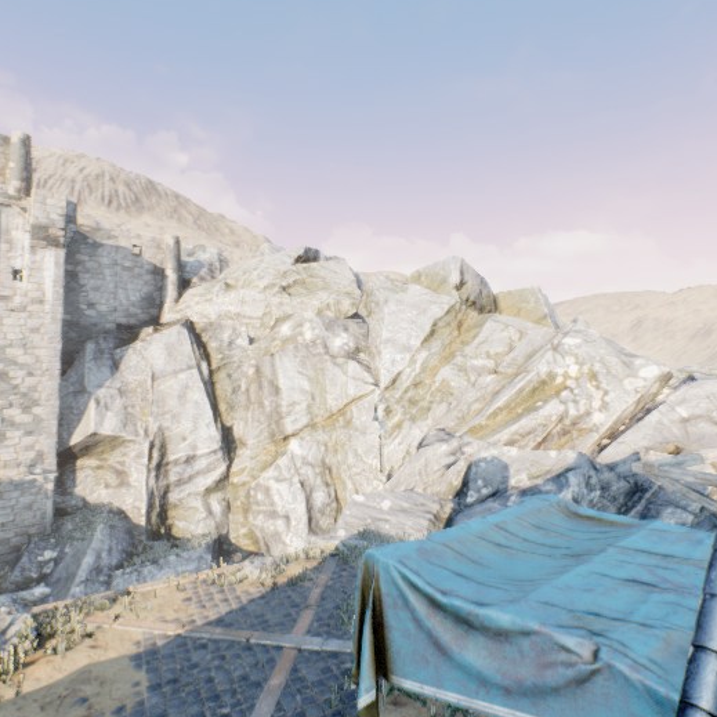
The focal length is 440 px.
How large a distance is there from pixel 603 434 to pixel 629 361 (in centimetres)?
350

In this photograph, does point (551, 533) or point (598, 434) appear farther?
point (598, 434)

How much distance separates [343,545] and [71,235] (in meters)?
22.9

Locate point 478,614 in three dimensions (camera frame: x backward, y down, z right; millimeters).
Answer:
(-3365, 1923, 910)

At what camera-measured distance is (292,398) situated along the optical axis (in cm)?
2493

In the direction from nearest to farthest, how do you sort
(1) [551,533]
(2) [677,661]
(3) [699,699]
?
(3) [699,699] < (2) [677,661] < (1) [551,533]

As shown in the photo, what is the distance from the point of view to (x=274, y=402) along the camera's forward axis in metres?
25.5

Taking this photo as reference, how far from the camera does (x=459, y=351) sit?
24.2 meters

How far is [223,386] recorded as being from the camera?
27950mm

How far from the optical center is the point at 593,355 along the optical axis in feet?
59.8

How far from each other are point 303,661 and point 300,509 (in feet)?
47.5

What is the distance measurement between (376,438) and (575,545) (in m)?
17.8

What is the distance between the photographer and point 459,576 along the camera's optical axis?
13.1ft

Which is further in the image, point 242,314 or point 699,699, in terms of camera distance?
point 242,314

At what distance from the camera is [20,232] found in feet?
76.3

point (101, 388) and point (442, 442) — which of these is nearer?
point (442, 442)

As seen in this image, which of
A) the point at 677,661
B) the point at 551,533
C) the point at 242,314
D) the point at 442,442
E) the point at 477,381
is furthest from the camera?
the point at 242,314

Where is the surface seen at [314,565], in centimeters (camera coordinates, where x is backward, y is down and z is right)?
(-1166, 535, -113)

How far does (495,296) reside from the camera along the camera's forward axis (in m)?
30.5

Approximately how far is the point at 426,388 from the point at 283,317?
10957mm

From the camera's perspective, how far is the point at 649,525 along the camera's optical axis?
16.2ft

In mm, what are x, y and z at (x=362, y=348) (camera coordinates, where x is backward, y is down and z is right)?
(-25971, -583, 274)

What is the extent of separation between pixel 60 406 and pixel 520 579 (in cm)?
2845
